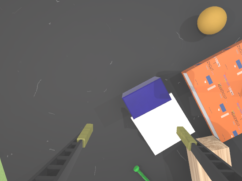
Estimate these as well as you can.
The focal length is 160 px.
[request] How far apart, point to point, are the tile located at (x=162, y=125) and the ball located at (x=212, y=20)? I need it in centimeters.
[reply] They're about 19.5 cm apart.
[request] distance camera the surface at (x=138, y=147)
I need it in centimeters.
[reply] It's 30.5 cm away.
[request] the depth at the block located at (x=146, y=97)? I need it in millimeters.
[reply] 239 mm from the camera.
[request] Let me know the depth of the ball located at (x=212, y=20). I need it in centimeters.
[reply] Somewhere near 23.1 cm.
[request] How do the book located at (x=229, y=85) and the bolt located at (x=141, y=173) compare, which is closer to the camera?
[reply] The book, by the look of it.
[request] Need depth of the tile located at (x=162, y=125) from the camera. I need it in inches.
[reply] 11.6 in or so.
